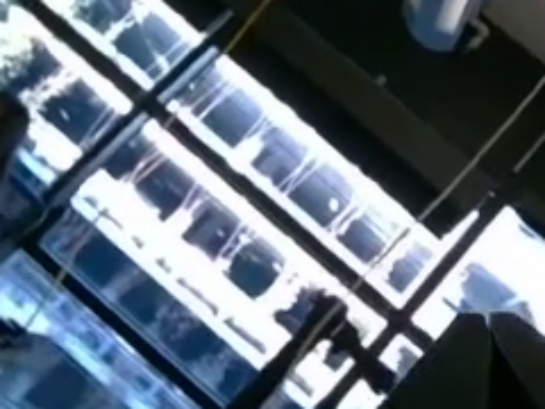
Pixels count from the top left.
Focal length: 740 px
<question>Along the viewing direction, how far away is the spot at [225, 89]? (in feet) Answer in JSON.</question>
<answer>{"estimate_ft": 12.2}</answer>
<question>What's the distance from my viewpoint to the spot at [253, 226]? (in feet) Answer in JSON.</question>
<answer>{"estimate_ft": 11.8}</answer>
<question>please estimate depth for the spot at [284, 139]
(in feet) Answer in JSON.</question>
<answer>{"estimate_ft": 12.0}</answer>
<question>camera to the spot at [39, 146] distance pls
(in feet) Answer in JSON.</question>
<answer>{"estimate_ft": 12.2}</answer>
